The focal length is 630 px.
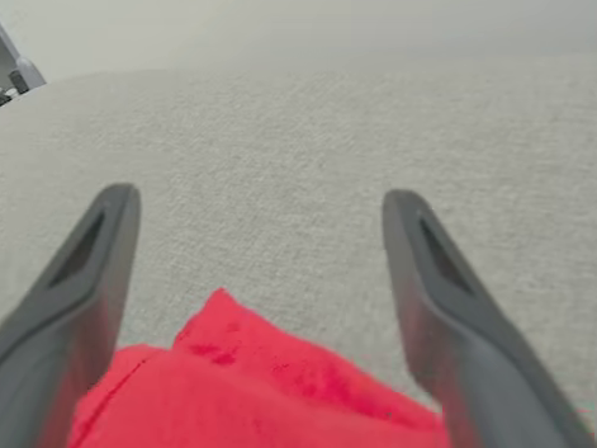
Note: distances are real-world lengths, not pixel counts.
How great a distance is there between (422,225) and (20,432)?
6.3cm

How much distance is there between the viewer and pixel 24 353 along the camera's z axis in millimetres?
74

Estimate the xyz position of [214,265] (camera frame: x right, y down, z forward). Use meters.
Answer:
(-0.038, 0.018, 0.283)

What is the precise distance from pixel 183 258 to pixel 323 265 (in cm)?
7.2

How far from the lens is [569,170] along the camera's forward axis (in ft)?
0.877

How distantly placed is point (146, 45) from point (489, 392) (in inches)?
36.77

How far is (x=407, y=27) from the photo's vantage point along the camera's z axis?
69.1cm

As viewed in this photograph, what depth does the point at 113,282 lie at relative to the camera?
0.090 m

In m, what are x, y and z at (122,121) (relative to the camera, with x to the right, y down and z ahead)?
(-0.130, -0.076, 0.450)

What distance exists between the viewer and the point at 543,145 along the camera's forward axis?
285 mm

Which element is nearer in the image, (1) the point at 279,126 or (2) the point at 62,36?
(1) the point at 279,126

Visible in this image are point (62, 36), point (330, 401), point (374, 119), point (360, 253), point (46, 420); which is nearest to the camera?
point (46, 420)

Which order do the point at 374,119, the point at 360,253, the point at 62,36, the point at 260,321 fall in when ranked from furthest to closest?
1. the point at 62,36
2. the point at 374,119
3. the point at 360,253
4. the point at 260,321

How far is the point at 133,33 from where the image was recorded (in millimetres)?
921

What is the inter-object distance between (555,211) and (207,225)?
158 millimetres

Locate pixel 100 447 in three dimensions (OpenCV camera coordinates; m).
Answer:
(-0.057, 0.064, 0.181)

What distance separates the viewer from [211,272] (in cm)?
28.2

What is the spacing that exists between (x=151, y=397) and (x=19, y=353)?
4.67 inches

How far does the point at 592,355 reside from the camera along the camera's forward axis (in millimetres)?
198

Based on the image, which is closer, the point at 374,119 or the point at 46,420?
the point at 46,420

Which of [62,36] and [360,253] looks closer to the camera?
[360,253]

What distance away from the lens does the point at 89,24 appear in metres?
0.953

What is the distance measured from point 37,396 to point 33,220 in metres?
0.325
